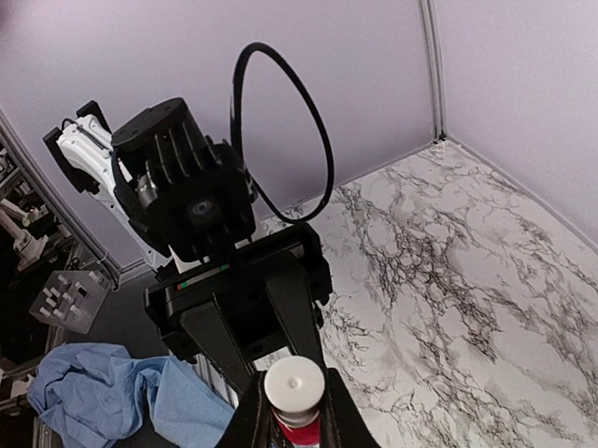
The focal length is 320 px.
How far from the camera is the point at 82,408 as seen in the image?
0.49m

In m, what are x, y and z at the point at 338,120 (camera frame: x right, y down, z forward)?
(0.120, -0.252, 0.775)

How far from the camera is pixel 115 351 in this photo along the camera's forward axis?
57.3 centimetres

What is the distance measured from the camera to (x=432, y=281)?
0.53 m

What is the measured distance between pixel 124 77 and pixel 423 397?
2.593 ft

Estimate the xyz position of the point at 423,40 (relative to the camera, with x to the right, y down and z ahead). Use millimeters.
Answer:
(353, -480, 714)

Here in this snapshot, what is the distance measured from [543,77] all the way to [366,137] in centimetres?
47.9

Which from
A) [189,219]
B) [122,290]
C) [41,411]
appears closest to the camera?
[189,219]

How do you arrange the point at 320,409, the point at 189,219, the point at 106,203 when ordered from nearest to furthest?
1. the point at 320,409
2. the point at 189,219
3. the point at 106,203

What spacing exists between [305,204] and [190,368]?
0.48 m

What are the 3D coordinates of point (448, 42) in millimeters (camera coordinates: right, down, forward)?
(399, -455, 665)

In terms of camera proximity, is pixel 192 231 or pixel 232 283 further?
pixel 232 283

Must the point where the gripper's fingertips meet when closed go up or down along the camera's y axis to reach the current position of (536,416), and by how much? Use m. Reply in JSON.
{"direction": "down", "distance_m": 0.223}

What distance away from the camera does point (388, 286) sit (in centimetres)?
55.5

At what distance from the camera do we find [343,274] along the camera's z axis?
60.7 centimetres

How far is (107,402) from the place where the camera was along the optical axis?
482 mm

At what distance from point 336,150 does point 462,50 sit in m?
0.42

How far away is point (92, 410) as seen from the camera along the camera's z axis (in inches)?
18.94

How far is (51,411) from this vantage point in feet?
1.60

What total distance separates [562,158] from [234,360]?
0.69 m

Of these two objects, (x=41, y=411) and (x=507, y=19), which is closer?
(x=507, y=19)

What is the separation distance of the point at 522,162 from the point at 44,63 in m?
1.07

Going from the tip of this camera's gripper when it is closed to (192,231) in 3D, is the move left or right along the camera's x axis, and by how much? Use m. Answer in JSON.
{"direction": "left", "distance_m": 0.039}

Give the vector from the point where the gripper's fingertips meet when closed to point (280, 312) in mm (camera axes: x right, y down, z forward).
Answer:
(-6, -9, 54)

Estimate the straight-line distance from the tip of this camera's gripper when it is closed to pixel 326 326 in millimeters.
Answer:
465

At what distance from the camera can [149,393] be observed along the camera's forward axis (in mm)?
481

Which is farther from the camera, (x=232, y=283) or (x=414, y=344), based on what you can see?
(x=414, y=344)
